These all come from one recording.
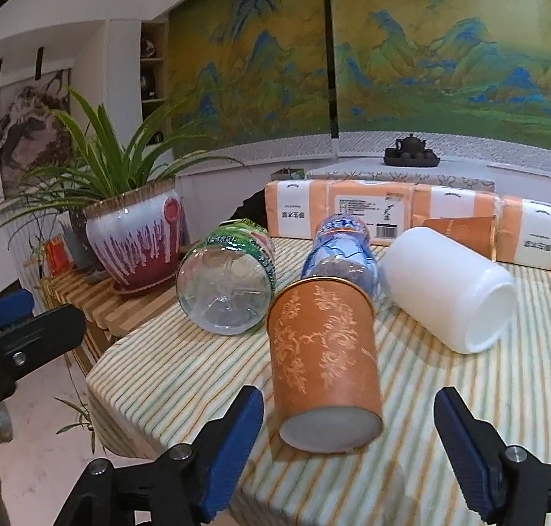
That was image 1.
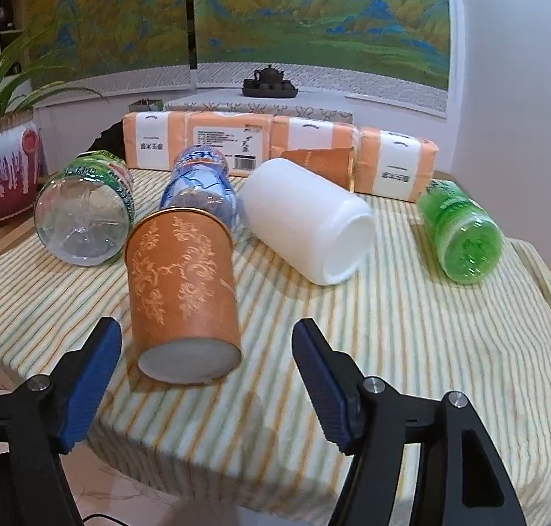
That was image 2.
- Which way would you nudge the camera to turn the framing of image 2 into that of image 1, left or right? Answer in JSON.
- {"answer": "left"}
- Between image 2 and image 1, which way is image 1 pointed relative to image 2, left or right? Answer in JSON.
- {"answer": "left"}
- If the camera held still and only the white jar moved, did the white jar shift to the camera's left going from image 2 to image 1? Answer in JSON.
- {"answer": "no"}
